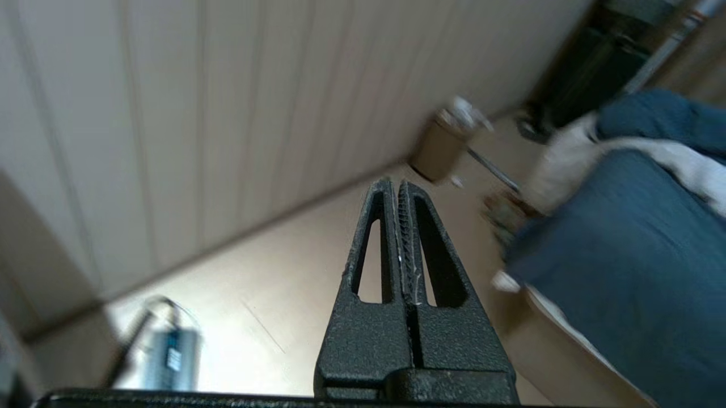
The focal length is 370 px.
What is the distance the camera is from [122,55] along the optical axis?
1.368 ft

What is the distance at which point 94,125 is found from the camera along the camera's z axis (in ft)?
1.444

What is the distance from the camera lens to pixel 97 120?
438 mm
